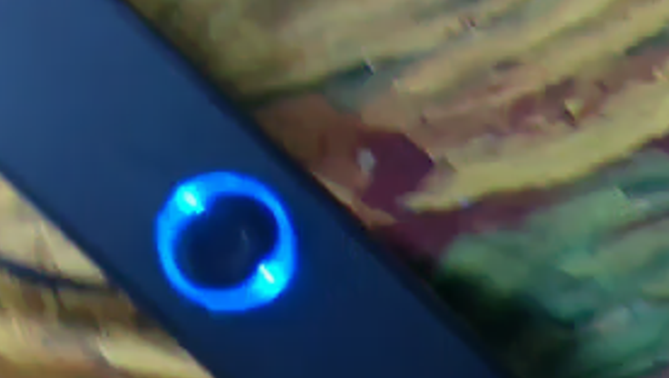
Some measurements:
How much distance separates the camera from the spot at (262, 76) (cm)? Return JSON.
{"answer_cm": 35.2}

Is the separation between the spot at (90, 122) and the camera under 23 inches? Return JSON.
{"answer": true}

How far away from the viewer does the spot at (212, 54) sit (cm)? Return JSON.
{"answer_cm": 35.3}

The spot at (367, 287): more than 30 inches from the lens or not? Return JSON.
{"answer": false}

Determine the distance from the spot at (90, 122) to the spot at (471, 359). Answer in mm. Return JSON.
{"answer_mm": 123}

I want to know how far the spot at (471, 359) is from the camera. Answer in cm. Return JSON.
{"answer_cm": 30.5}

